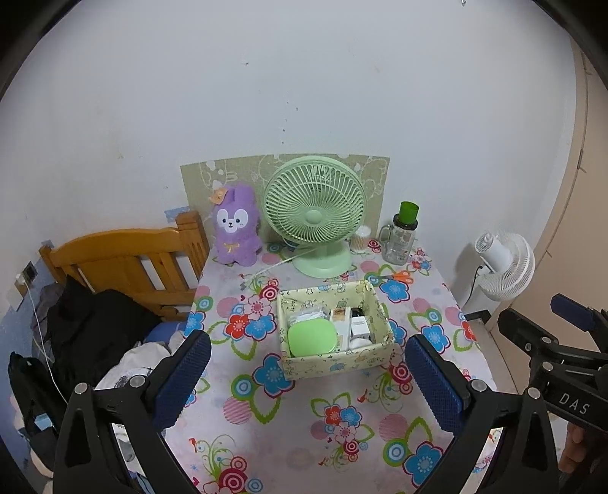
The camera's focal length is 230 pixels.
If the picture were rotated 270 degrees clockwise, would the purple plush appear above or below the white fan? below
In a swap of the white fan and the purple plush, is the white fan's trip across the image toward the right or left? left
